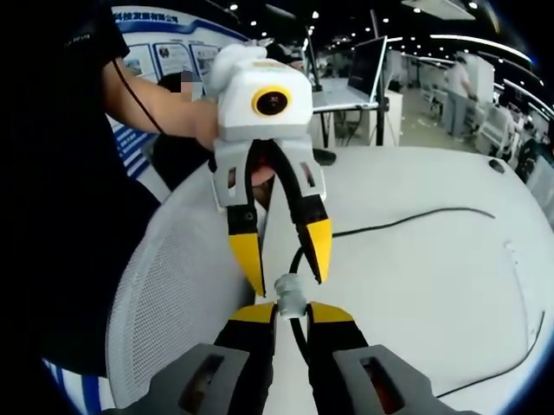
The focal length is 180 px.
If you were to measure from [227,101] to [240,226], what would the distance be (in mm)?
92

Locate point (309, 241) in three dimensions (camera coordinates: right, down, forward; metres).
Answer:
(0.018, 0.020, 0.137)

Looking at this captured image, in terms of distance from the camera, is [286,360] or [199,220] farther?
[199,220]

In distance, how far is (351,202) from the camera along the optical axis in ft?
1.22

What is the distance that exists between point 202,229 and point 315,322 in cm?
24.0

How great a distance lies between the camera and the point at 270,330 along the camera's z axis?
7.2 cm

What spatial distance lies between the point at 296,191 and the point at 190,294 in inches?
8.16

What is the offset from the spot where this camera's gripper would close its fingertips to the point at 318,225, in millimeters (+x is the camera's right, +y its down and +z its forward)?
(22, -54, 13)

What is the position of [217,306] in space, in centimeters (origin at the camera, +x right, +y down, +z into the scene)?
(-10.2, 13.8, 23.9)

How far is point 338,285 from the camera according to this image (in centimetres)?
25.5

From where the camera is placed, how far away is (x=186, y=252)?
0.774 ft

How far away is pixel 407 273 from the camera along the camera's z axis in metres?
0.24

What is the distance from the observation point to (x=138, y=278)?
0.17 meters

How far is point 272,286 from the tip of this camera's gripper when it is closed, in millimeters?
159

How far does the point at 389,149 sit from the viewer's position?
1.684ft

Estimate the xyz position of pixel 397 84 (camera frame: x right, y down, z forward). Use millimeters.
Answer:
(2972, -3457, 3195)

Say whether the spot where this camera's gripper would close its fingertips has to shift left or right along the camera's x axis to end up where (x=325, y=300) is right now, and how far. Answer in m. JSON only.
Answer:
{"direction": "right", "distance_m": 0.055}

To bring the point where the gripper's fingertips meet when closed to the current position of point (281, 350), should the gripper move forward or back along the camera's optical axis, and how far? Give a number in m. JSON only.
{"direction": "forward", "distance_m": 0.074}

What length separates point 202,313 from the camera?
217 millimetres

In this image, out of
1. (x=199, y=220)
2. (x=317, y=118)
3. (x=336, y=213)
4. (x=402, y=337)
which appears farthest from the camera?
(x=317, y=118)

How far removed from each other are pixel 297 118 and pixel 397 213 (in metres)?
0.31

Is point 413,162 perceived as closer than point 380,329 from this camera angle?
No

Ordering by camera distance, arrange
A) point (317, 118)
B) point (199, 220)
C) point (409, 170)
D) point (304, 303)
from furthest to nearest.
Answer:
point (317, 118) → point (409, 170) → point (199, 220) → point (304, 303)

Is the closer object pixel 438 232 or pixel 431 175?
pixel 438 232

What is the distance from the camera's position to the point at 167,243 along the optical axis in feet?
0.71

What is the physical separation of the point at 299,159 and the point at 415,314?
0.27 m

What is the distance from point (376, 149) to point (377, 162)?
0.300 ft
